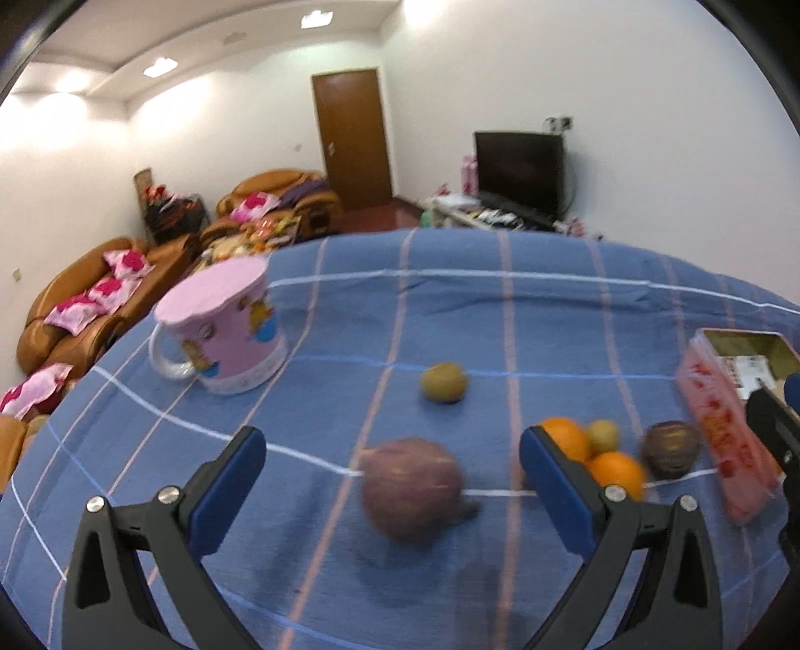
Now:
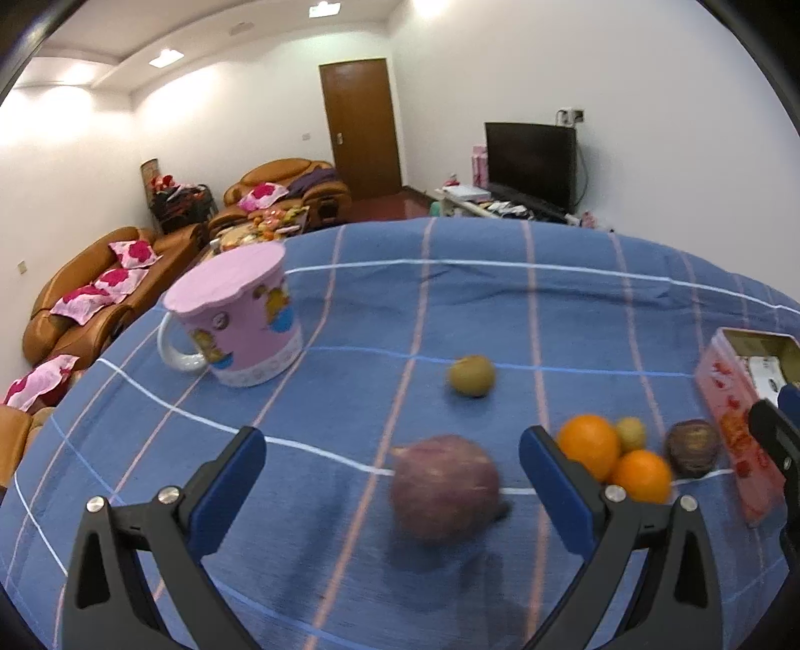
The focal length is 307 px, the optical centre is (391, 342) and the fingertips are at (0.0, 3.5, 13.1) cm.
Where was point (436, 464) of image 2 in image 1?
[398, 464]
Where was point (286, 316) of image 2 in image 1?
[269, 327]
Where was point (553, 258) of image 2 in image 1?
[530, 266]
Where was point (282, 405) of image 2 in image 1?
[265, 411]
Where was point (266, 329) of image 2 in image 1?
[250, 339]
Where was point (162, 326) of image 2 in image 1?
[153, 336]
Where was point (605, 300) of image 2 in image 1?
[582, 305]
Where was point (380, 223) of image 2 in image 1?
[363, 235]
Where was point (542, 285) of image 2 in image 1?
[519, 292]
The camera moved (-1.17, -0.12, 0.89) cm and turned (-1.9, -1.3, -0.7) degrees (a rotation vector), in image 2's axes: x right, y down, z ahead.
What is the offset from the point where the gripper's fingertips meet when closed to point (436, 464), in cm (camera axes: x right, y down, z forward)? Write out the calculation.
Match in image 1: (398, 464)
Lens distortion: small
Corrected for the turn = (398, 464) rotated by (1.9, 1.3, 0.7) degrees = (403, 453)
Shift in x = 403 - 436 = -33 px
Pixels from centre = 403 - 391 = 12 px
Depth = (focal length * move right - pixels from centre * move ahead) / shift = (307 * (-1.17) - 12 * 0.89) / (-33) = (-359.19 - 10.68) / (-33) = -369.87 / (-33) = 11.2 cm
Right of the camera ~ 1.7 cm
Down from the camera ~ 4.8 cm
Offset = (right, down, depth) - fingertips = (1.7, 4.8, 11.2) - (0.0, 3.5, 13.1) = (1.7, 1.3, -1.9) cm
Would closing now pinch that exact spot? yes
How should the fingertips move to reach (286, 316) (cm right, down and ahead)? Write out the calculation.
Match in image 1: (269, 327)
Lens distortion: small
Corrected for the turn = (269, 327) rotated by (1.9, 1.3, 0.7) degrees = (277, 316)
Shift in x = 277 - 286 = -9 px, too small to triangulate
Depth by eye ~ 21.9 cm
Right of the camera ~ -7.8 cm
Down from the camera ~ -1.9 cm
Offset = (right, down, depth) - fingertips = (-7.8, -1.9, 21.9) - (0.0, 3.5, 13.1) = (-7.8, -5.4, 8.8) cm
Would closing now pinch that exact spot? no
